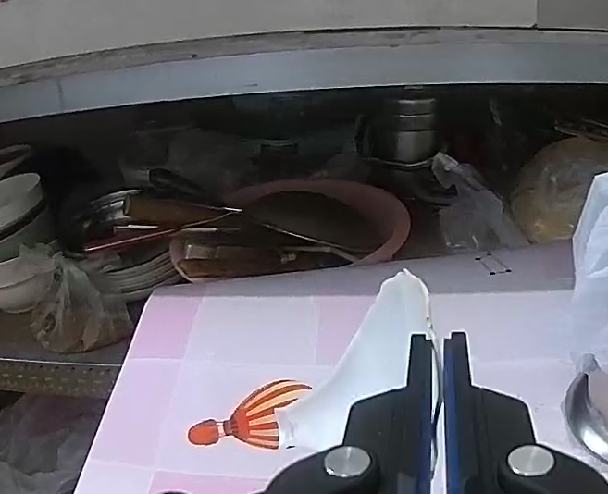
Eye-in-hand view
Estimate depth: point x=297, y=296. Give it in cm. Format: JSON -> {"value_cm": 48.5}
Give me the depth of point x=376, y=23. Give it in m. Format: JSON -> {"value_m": 0.346}
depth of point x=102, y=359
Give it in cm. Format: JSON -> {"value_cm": 64.2}
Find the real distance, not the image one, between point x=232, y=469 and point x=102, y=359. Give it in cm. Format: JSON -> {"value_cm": 35.5}
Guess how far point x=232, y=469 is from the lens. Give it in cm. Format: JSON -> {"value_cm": 34.5}
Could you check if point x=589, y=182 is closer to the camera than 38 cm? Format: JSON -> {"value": false}
